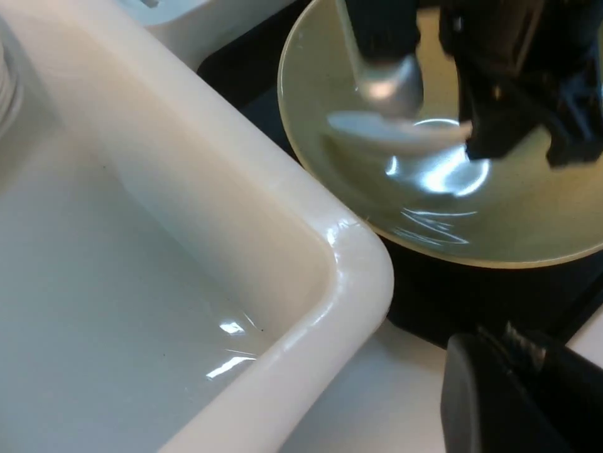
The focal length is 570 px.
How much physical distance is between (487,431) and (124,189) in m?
0.333

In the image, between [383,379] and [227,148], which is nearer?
[227,148]

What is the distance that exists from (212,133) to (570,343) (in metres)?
0.252

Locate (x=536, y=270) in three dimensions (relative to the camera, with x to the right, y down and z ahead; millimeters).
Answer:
(148, 28, 363)

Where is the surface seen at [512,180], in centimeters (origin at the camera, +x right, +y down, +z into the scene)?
(14.0, -3.1, 38.3)

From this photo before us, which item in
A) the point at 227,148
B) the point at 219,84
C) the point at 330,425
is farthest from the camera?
the point at 219,84

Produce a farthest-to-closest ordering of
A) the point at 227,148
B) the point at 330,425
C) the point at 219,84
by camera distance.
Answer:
1. the point at 219,84
2. the point at 330,425
3. the point at 227,148

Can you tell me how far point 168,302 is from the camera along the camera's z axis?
34.6cm

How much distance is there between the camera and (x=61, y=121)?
0.393 meters

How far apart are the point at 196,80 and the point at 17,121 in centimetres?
21.6

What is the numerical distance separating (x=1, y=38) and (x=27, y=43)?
2.9cm

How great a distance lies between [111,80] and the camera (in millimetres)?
274

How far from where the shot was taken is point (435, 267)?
36.0 centimetres

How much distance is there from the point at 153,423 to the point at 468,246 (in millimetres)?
202

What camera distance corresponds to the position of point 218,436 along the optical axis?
18.1 centimetres

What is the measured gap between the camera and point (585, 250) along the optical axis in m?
0.281

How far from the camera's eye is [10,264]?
0.353m

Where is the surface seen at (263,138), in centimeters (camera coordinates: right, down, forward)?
(-1.6, -3.7, 23.6)

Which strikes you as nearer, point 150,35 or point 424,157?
point 150,35

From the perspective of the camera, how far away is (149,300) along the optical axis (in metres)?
0.346

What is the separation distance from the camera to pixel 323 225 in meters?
0.217

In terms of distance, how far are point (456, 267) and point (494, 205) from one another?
0.167 ft

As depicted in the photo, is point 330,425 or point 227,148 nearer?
point 227,148
